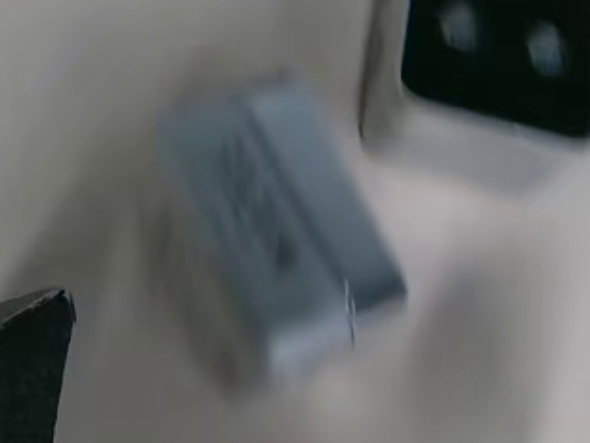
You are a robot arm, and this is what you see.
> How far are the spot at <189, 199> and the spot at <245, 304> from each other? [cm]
1.9
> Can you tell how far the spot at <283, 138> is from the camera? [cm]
12.4
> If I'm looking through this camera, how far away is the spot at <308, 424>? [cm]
13.0
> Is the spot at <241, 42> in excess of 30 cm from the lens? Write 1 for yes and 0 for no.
0
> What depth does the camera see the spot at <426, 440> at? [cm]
13.3
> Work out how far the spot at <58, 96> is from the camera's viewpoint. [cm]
14.6
